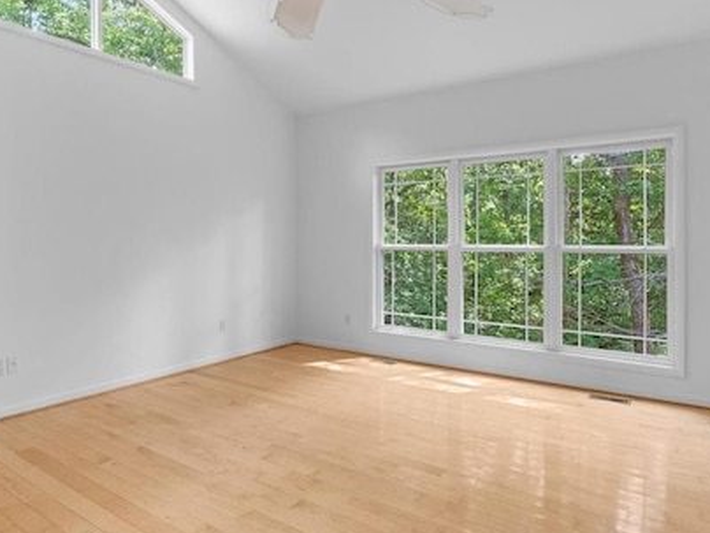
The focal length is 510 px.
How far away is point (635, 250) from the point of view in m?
3.98

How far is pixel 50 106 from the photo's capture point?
3.59 metres

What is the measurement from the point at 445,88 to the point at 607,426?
3.08 metres

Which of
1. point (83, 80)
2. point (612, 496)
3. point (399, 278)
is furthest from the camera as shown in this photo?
point (399, 278)

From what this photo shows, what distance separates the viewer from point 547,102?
165 inches

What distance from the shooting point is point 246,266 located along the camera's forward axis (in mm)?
5236

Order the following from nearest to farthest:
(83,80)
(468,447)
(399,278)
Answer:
(468,447) → (83,80) → (399,278)

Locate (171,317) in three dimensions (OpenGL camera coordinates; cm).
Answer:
(-164, -44, -453)

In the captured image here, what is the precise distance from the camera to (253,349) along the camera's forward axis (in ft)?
17.6

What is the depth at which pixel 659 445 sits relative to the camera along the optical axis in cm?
308

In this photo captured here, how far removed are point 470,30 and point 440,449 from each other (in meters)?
3.05

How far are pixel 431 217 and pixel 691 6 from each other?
2.58 metres

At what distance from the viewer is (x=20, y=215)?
3467 millimetres

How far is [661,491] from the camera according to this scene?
8.31 ft

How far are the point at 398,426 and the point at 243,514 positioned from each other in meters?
1.32

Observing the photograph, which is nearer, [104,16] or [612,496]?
[612,496]

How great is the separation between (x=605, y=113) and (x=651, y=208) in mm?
808

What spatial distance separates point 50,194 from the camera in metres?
3.62

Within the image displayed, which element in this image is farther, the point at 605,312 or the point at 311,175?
the point at 311,175

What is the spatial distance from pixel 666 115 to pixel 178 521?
4.03 m

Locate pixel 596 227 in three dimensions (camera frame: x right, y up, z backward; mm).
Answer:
(1947, 323, -4162)

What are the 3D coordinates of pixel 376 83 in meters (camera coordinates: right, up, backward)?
(0.21, 1.78, -4.85)

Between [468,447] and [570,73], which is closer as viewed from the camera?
[468,447]
